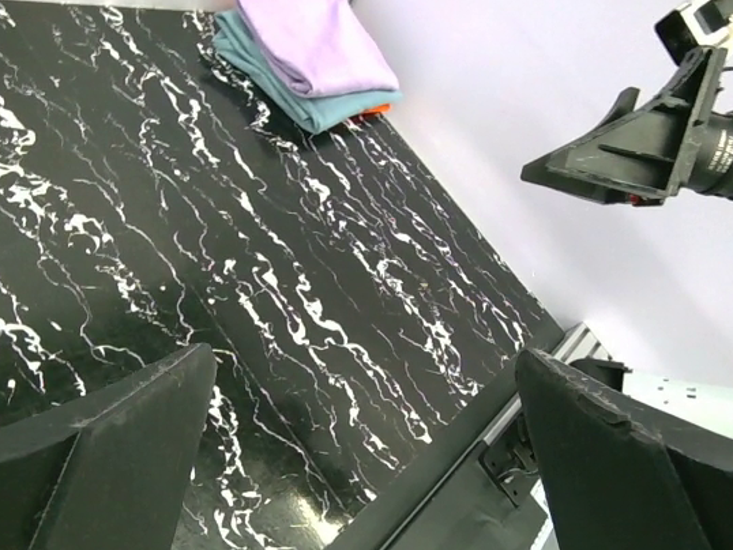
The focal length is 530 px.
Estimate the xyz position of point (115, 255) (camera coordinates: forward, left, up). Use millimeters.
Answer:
(518, 245, 19)

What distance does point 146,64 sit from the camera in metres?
0.693

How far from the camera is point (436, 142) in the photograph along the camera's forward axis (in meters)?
0.978

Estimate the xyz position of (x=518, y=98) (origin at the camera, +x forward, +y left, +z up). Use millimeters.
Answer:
(864, -247, 286)

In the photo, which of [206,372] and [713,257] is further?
[713,257]

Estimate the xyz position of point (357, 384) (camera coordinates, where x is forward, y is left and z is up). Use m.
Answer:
(0.586, 0.010, -0.122)

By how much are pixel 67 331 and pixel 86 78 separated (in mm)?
335

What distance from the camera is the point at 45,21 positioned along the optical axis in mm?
642

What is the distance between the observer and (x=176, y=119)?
2.187ft

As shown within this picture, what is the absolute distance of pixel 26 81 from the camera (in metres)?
0.577

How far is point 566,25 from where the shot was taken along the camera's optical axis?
78.9cm

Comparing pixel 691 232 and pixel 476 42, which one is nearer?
pixel 691 232

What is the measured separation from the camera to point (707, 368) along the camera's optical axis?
0.824 meters

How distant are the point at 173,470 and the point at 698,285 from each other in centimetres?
87.0

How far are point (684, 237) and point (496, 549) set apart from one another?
536mm

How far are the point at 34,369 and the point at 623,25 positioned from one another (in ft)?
2.706

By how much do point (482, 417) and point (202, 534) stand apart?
14.58 inches

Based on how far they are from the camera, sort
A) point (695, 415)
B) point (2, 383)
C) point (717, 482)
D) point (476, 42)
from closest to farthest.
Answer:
1. point (717, 482)
2. point (2, 383)
3. point (695, 415)
4. point (476, 42)

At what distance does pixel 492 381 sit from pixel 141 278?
17.90 inches

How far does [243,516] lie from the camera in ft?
1.455

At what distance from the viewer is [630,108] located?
45.2 cm

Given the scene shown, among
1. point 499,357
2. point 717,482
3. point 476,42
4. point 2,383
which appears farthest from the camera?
point 476,42

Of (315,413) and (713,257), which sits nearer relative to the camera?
(315,413)
